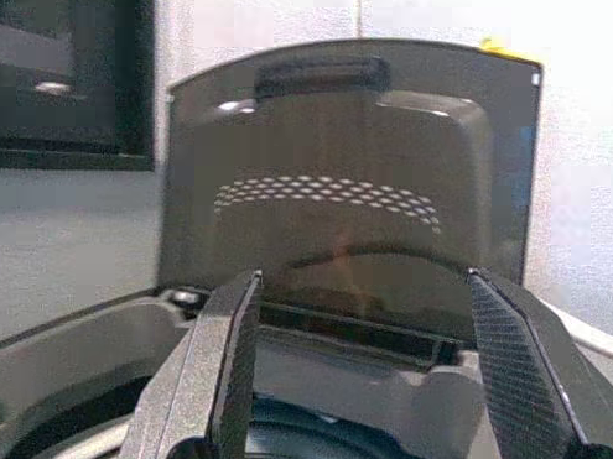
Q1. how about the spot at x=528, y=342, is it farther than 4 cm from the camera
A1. yes

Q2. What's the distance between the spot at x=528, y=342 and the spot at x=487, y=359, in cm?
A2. 2.1 cm or so.

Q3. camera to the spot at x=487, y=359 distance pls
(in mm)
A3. Somewhere near 101 mm.

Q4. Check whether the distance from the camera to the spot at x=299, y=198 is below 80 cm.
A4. yes

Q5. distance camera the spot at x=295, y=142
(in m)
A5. Roughly 0.496 m.

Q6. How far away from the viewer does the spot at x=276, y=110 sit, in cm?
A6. 50.2 cm or so.

